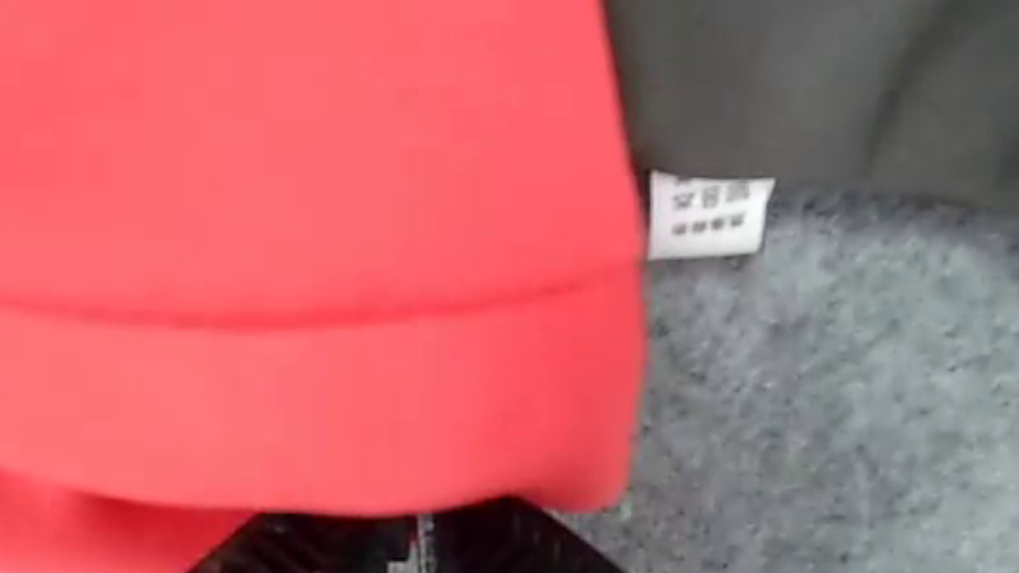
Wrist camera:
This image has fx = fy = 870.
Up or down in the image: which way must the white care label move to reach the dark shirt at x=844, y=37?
up
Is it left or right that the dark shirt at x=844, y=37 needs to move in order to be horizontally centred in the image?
left
